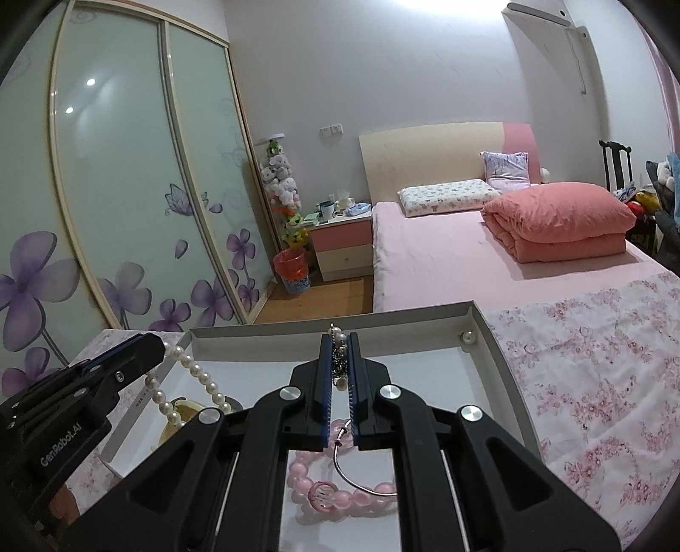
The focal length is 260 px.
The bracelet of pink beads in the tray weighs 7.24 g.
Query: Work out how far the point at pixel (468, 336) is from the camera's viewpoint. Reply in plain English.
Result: Roughly 8.5 inches.
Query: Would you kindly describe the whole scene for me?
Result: A black two-fingered gripper reaches over a white tray with a grey rim that holds beaded jewellery, set on a floral cloth. Behind it is a bedroom with a pink bed, a folded pink quilt, a bedside cabinet and a red bin. Sliding wardrobe doors decorated with purple flowers stand on the left.
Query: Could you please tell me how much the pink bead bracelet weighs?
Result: It weighs 7.24 g.
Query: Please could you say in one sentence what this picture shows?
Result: It shows a black gripper over a tray of beaded jewellery in a bedroom.
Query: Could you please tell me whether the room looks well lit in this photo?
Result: Yes, the room is fairly well lit, with a bright patch near the top of the back wall.
